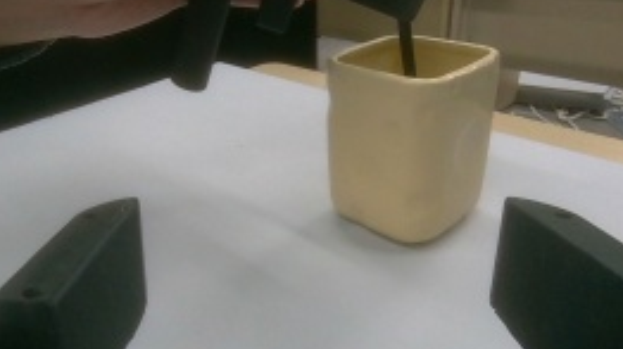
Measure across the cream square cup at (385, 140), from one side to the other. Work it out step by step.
Actual size: about 9.6 cm
Edges: (329, 140), (488, 140)
Apparent size = 488 - 329 = 159 px
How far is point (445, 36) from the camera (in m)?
1.491
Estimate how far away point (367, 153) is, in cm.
31.1
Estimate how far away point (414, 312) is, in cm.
27.7
